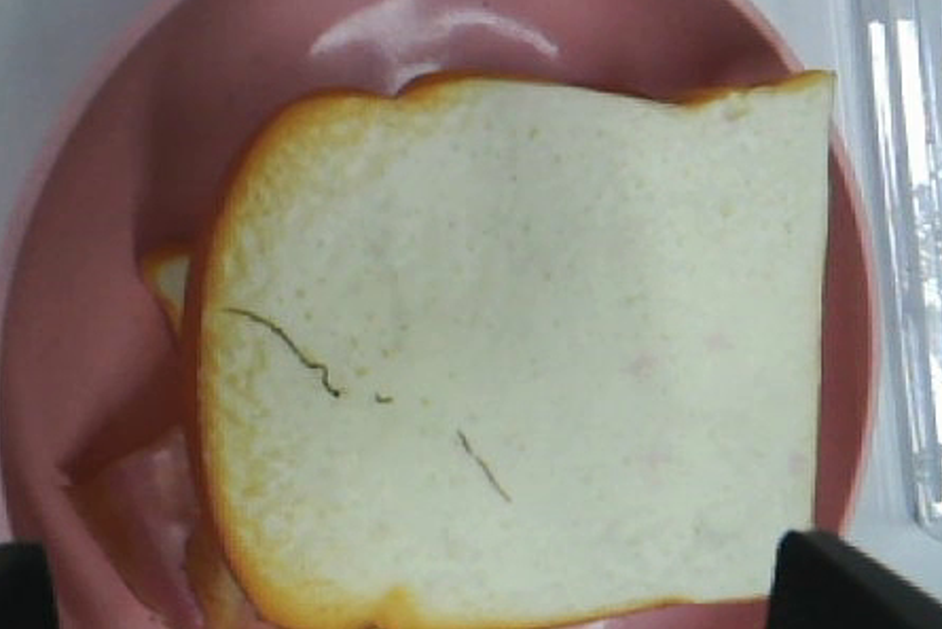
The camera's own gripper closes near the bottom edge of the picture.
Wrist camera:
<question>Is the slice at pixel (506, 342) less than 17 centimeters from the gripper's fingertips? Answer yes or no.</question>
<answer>yes</answer>
